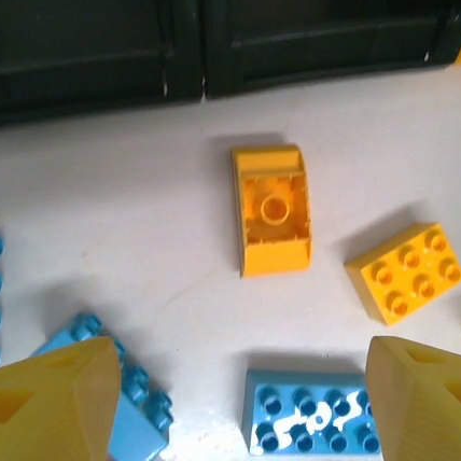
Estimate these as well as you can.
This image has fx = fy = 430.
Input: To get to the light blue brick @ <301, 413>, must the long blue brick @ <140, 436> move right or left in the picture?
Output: right
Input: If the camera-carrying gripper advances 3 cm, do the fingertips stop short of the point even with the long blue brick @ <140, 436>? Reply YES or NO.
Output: YES
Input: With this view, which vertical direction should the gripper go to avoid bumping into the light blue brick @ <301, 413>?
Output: up
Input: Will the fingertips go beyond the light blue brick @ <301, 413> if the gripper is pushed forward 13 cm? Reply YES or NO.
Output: YES
